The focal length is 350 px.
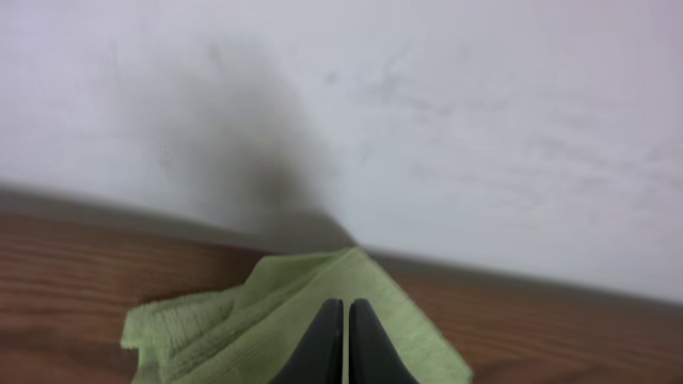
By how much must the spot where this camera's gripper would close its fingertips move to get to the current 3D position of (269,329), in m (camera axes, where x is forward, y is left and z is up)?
(0.087, 0.038, -0.038)

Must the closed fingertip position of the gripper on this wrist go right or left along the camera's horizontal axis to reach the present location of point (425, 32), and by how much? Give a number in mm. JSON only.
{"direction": "right", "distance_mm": 46}

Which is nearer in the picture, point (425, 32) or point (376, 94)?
point (425, 32)

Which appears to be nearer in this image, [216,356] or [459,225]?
[216,356]

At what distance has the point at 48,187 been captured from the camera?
0.267 metres

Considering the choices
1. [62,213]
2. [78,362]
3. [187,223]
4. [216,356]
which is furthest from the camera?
[187,223]

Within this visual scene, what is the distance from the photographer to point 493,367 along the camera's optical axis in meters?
0.292

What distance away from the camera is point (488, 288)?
13.29 inches

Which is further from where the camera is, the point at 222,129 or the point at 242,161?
the point at 242,161

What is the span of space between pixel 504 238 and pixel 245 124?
0.261m

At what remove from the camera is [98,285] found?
9.26 inches

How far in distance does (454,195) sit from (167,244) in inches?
9.17

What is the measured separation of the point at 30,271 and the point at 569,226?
0.429m

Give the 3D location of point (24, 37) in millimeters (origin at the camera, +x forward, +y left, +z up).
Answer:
(194, 181, 87)

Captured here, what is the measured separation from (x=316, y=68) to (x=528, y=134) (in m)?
0.154

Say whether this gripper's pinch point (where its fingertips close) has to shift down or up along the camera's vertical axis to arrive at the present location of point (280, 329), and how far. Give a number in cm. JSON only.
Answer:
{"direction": "down", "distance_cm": 3.9}

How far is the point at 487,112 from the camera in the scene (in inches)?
9.03

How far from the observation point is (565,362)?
0.317 m

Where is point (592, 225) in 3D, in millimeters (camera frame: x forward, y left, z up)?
(319, -231, -31)

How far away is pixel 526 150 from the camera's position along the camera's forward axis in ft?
0.833

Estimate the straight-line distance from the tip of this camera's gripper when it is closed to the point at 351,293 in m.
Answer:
0.116

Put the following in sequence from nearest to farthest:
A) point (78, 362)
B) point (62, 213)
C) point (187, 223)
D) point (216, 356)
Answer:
1. point (216, 356)
2. point (78, 362)
3. point (62, 213)
4. point (187, 223)

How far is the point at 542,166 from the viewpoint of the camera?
0.265 meters

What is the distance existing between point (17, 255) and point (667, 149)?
0.461 meters

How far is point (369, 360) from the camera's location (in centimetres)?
6.2

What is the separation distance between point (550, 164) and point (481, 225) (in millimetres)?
84

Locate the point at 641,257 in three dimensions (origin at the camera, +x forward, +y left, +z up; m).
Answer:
(0.361, -0.314, -0.068)
